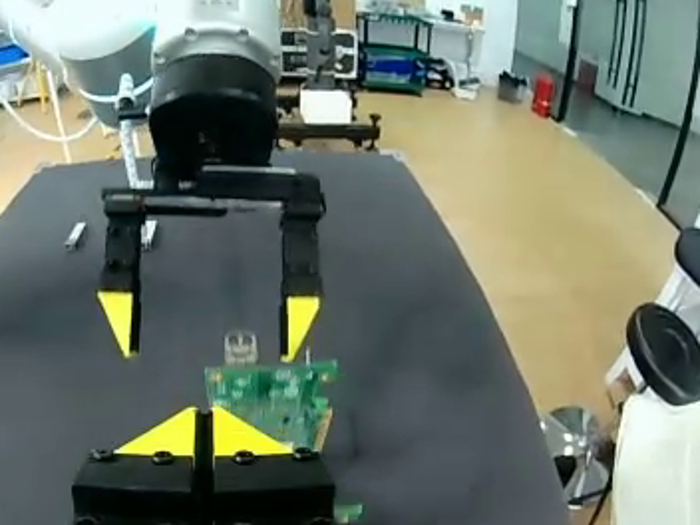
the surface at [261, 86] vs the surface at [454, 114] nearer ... the surface at [261, 86]
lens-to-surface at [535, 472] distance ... 31 centimeters
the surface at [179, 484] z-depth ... 7 centimeters
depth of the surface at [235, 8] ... 23 centimeters
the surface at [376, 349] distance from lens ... 40 centimeters
